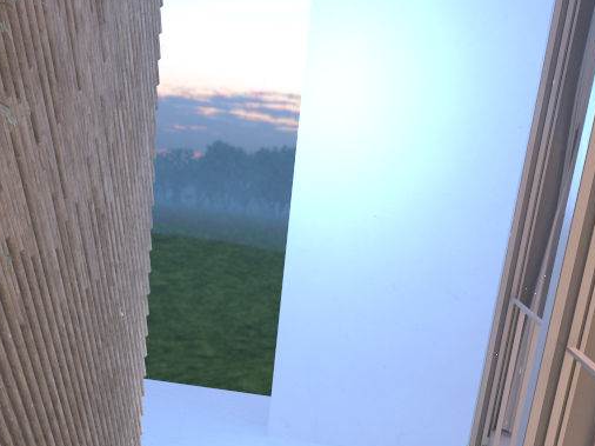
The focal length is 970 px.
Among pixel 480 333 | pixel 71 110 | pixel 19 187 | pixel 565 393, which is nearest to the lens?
pixel 565 393

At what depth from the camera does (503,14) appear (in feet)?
33.1

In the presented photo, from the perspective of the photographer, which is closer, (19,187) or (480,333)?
(19,187)

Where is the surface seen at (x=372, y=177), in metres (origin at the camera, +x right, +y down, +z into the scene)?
(0.69, -0.37, 10.22)

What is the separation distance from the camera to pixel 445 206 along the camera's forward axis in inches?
398

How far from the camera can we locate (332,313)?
33.6 ft

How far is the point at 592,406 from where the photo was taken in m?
2.11

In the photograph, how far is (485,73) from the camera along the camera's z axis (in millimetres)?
10098

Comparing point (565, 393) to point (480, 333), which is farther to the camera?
point (480, 333)

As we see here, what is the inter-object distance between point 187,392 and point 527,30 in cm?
532

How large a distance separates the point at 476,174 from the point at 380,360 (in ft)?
5.95

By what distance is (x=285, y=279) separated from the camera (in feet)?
33.8

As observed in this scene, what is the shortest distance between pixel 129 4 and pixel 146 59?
0.49 metres

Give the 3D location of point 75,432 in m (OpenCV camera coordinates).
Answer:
(-0.93, 0.79, 4.15)

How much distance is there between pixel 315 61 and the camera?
10.3 m

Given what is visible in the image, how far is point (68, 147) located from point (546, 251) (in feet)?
5.77

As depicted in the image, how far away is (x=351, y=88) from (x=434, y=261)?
1643mm

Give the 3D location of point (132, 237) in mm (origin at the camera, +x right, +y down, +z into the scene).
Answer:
(-818, 63, 5308)

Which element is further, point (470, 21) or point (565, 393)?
point (470, 21)

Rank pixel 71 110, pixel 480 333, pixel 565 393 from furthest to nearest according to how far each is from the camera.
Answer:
1. pixel 480 333
2. pixel 71 110
3. pixel 565 393

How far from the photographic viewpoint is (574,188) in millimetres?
2134

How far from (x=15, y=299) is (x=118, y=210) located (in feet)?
5.52

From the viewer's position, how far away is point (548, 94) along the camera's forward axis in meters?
3.92
